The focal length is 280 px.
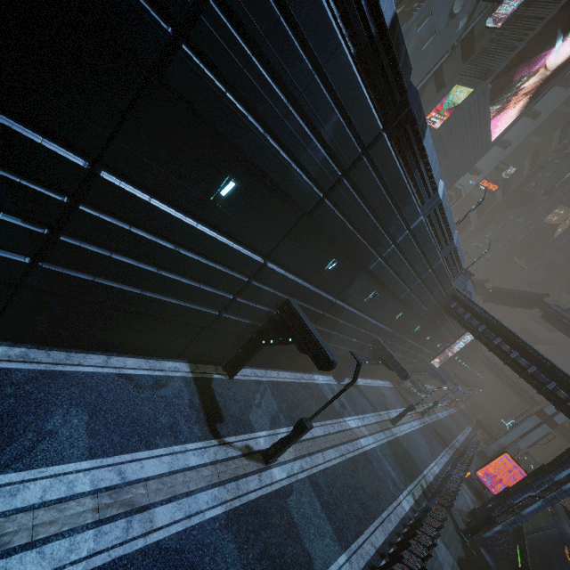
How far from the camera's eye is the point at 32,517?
595 cm

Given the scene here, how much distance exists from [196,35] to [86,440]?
10043mm

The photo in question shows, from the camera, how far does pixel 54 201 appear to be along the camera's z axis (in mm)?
6305

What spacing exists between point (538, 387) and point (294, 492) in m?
19.7

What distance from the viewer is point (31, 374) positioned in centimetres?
797

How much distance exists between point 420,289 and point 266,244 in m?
14.2

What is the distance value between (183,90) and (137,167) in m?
2.07

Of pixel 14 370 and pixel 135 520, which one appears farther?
pixel 14 370

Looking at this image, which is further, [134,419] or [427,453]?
[427,453]

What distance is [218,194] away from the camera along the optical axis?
8.21 m

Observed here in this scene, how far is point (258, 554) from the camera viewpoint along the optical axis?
8.63 m

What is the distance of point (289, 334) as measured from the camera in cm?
1247

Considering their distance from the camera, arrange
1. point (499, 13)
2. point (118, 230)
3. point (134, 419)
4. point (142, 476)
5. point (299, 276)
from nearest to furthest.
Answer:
point (118, 230) → point (142, 476) → point (134, 419) → point (299, 276) → point (499, 13)

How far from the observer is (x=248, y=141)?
24.6ft

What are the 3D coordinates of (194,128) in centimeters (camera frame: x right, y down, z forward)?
(-218, -377, 688)

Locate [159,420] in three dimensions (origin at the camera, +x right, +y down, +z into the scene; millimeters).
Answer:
(-4236, 4598, 9648)

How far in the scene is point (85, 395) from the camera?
8.57 m

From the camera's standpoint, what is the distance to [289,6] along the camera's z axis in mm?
6043

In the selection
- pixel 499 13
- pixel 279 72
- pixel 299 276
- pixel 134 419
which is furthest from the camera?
pixel 499 13

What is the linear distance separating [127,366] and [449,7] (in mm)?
31220

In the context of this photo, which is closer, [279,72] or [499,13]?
[279,72]

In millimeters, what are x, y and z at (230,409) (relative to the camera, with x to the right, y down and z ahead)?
(-2384, 5408, 12406)

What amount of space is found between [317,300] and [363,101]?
8690mm
